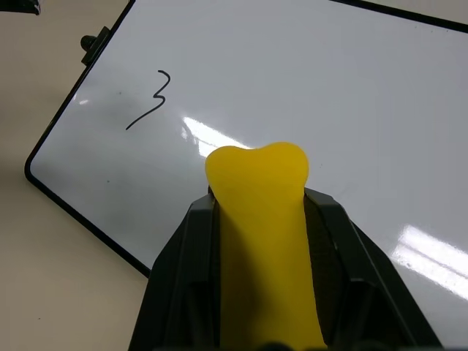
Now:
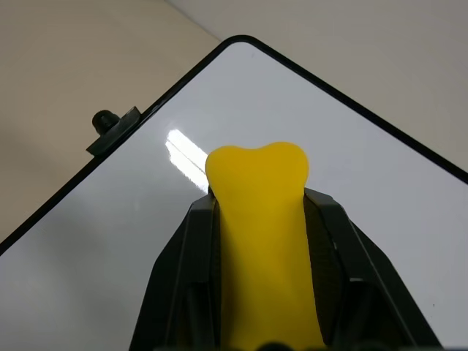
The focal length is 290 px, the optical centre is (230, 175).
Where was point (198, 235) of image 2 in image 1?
on the gripper
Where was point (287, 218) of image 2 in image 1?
moved
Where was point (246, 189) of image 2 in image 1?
moved
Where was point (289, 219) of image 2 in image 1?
moved
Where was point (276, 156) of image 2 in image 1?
moved
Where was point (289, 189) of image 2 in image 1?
moved
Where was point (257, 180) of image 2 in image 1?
moved
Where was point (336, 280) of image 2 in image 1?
on the gripper
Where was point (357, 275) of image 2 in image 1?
on the gripper
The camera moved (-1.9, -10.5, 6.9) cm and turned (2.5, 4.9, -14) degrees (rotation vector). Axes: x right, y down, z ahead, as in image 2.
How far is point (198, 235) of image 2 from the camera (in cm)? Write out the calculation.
In image 1: it moves with the camera, so can't triangulate
Depth ≈ 7.2 cm
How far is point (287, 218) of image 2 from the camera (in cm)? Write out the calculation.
In image 1: it moved, so can't triangulate
Depth ≈ 9.1 cm
